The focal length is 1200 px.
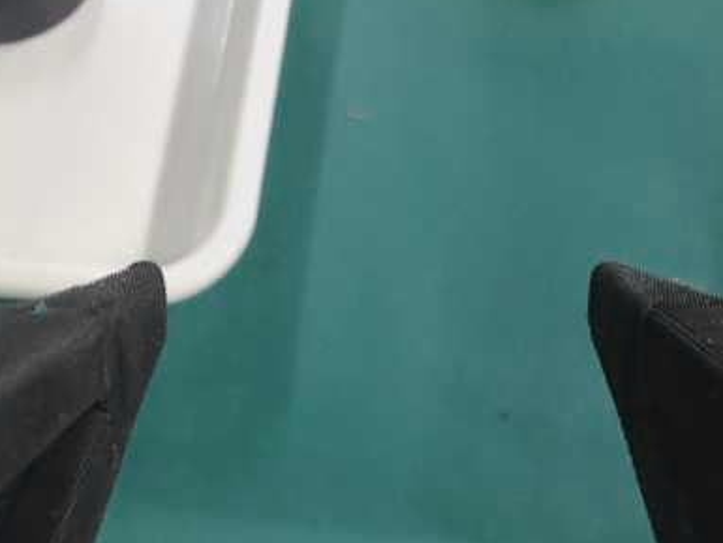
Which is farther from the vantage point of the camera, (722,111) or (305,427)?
(722,111)

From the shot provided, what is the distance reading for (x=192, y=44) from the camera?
42.5 cm

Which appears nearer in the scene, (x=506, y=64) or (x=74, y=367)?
(x=74, y=367)

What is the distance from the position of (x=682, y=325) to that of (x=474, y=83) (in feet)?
0.97

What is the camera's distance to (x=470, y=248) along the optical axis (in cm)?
39.1

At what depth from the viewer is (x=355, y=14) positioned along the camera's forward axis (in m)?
0.43

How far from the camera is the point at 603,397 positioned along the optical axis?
0.37 meters

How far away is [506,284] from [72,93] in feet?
0.54

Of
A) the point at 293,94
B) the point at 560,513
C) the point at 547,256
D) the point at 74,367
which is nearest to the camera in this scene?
the point at 74,367

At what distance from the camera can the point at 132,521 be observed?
0.36 metres

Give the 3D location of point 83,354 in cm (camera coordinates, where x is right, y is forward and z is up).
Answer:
(-3.1, 13.2, -0.9)

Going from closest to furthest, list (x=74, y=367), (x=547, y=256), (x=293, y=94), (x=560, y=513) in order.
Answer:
(x=74, y=367) → (x=560, y=513) → (x=547, y=256) → (x=293, y=94)

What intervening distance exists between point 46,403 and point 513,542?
252 millimetres

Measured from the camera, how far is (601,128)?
0.41 m

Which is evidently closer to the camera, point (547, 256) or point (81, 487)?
point (81, 487)

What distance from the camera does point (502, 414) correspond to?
368 mm

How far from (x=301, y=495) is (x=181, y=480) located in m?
0.04

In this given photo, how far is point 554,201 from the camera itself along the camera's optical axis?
398mm

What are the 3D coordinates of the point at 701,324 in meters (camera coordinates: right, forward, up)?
(0.037, 0.130, -0.006)

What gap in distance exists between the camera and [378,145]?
1.338 feet

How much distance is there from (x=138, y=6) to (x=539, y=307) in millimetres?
182

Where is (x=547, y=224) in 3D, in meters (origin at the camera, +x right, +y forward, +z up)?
(0.061, 0.394, 0.016)

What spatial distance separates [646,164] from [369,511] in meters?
0.15
